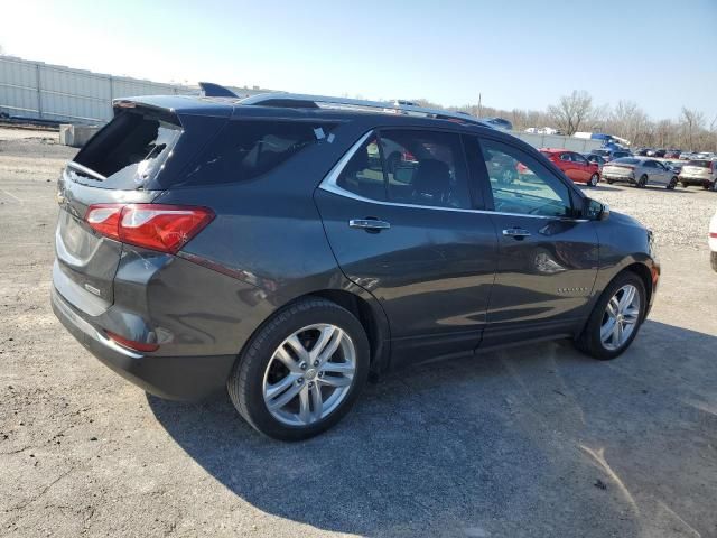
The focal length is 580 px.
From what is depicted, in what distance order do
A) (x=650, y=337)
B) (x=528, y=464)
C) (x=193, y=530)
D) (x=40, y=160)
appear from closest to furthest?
(x=193, y=530), (x=528, y=464), (x=650, y=337), (x=40, y=160)

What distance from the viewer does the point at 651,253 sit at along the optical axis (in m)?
5.12

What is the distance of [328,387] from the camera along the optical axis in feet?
11.3

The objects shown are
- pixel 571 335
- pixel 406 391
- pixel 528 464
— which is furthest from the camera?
pixel 571 335

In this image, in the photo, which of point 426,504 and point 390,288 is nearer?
point 426,504

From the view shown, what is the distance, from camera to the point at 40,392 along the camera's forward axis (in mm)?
3545

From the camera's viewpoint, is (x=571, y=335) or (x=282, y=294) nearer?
(x=282, y=294)

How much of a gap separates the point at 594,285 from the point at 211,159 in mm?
3276

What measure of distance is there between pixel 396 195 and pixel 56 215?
21.7 feet

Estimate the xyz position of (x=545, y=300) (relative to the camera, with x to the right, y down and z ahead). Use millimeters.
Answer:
(1403, 240, 4371)

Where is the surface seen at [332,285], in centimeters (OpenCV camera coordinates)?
(-14, 9, 316)

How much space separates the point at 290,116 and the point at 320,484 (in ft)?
6.44

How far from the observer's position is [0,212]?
8.14m

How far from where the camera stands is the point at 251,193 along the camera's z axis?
9.59 feet

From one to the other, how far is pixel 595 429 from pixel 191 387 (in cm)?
257

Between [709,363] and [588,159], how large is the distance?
2741 cm

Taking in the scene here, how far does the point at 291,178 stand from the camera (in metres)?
3.07

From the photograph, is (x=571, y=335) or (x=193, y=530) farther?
(x=571, y=335)

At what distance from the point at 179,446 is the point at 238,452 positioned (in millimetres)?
321

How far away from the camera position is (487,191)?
13.0ft

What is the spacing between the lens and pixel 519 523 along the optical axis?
2801 millimetres

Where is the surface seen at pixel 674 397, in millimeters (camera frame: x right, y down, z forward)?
(2414, 978, 4434)

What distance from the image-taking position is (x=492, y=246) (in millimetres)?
3867
